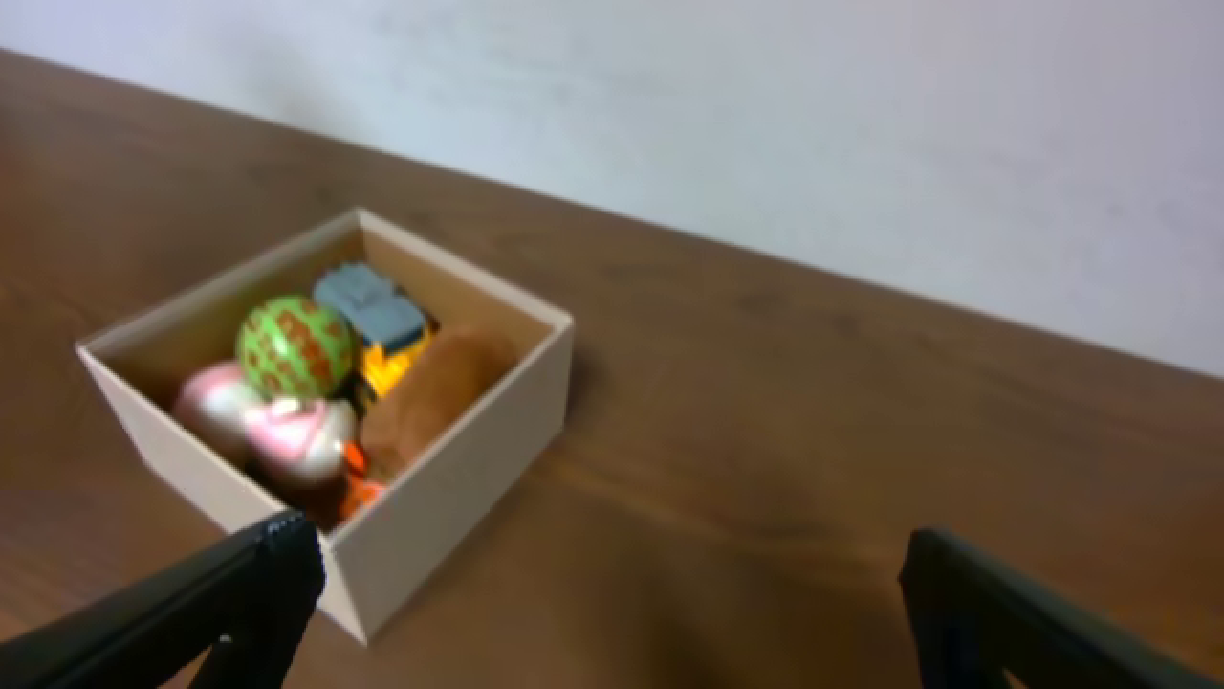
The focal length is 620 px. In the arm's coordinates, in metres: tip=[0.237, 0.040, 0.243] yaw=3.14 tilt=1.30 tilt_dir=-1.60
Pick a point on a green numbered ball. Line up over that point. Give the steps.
Green numbered ball: pixel (295, 335)
Going straight down, the gripper lands: below the picture
Error right in the picture ≈ -0.170 m
Error up in the picture ≈ 0.225 m
Picture right, in the arm's axes = (cos(yaw), sin(yaw)) = (cos(3.14), sin(3.14)) = (-1.000, 0.002)
Picture up, in the arm's axes = (-sin(yaw), cos(yaw)) = (-0.002, -1.000)
Move = error right · picture right + error up · picture up = -0.170 · (-1.000, 0.002) + 0.225 · (-0.002, -1.000) = (0.170, -0.225) m
New position = tip + move = (0.237, 0.040) + (0.170, -0.225) = (0.407, -0.185) m
Distance to move = √(0.170² + (-0.225)²) = 0.282 m
Lined up to begin with (within 0.02 m)? 0.282 ≥ 0.02, so no
